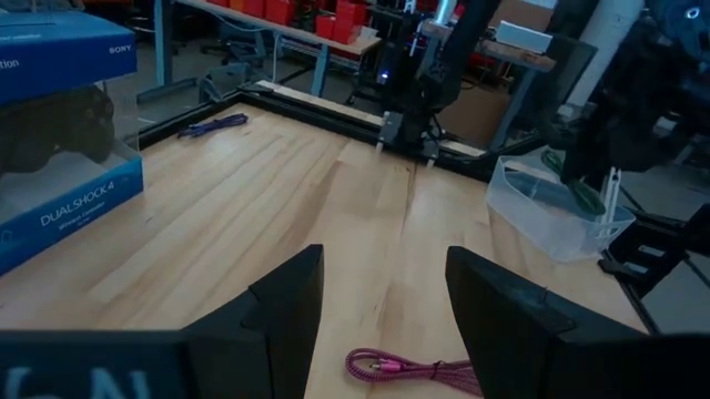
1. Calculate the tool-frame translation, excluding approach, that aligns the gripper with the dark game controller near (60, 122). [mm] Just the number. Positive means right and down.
(-267, -17)
